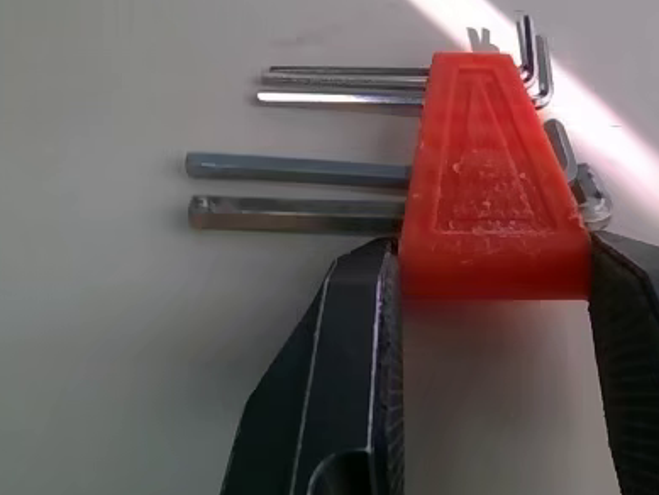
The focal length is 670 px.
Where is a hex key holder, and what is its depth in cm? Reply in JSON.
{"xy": [490, 183], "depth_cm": 9.8}
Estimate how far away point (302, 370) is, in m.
0.067
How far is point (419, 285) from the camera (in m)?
0.092
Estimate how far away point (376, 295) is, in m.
0.077
